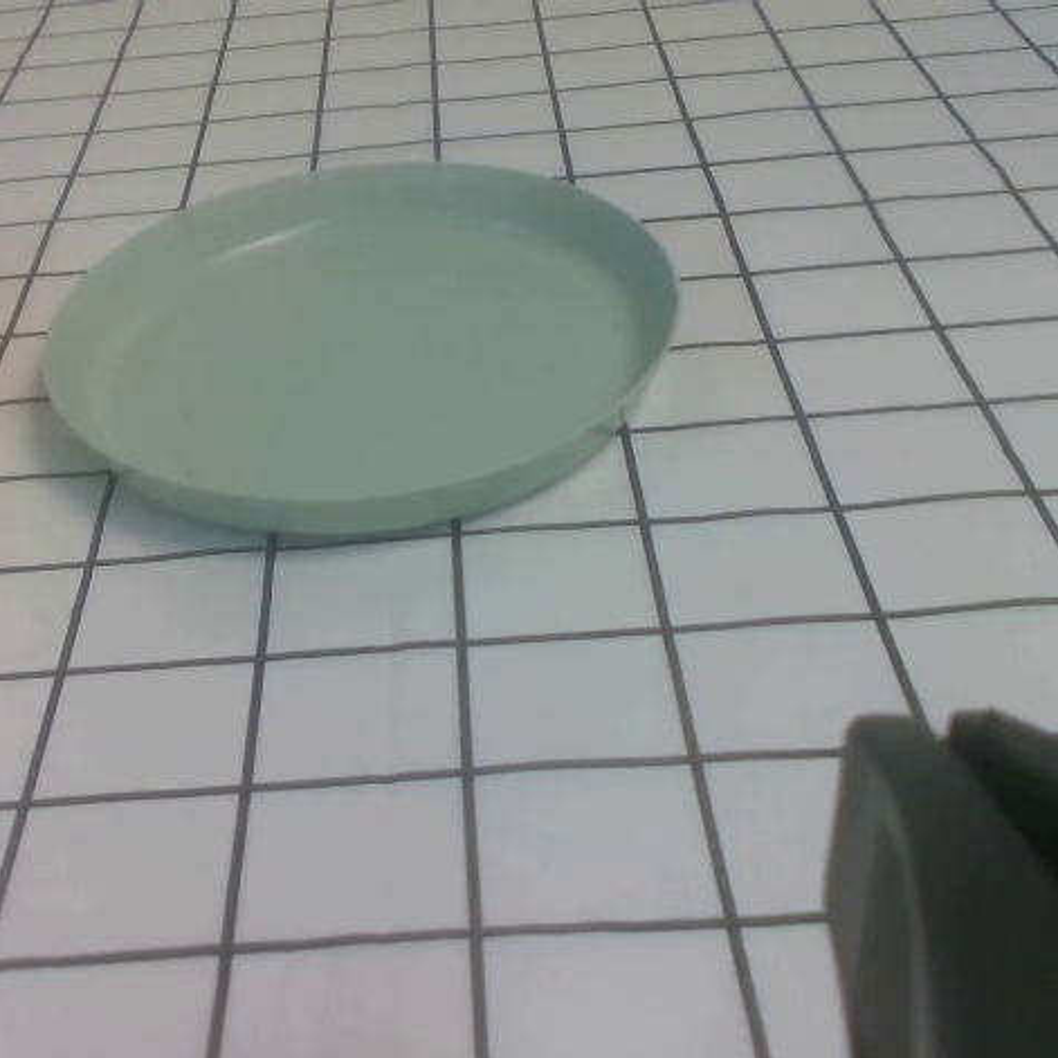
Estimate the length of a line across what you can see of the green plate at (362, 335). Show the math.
Real size ≈ 18.4 cm
Edges: (48, 391), (676, 310)
Apparent size = √((676 - 48)² + (391 - 310)²) = 633 px
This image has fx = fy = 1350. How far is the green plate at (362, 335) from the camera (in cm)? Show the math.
Depth = focal length × real size / apparent size = 1350 × 18.4 / 633 = 39.2 cm
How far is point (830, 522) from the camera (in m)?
0.344
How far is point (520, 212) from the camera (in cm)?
45.9
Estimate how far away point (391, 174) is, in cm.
47.2
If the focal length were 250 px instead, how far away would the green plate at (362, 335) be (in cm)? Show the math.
Depth = focal length × real size / apparent size = 250 × 18.4 / 633 = 7.3 cm
